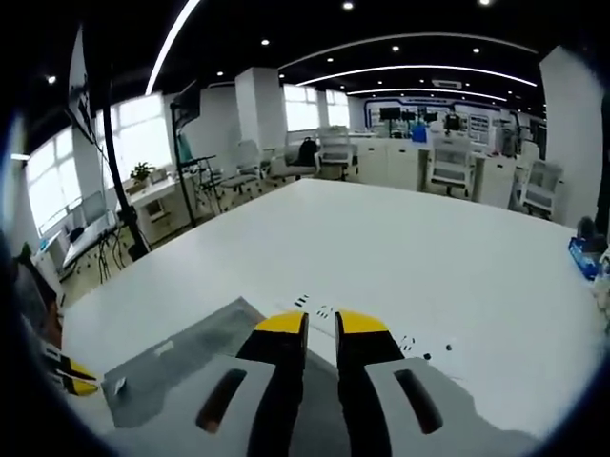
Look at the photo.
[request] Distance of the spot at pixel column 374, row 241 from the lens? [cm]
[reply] Depth: 42.5 cm.
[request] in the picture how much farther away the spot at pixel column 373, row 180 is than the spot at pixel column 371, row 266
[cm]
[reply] It's 210.6 cm deeper.
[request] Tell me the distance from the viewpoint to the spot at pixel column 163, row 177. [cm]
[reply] Looks like 212.7 cm.
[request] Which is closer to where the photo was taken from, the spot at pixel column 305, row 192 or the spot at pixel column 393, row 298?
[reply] The spot at pixel column 393, row 298 is closest.
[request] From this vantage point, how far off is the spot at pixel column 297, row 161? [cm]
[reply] The depth is 253.4 cm.
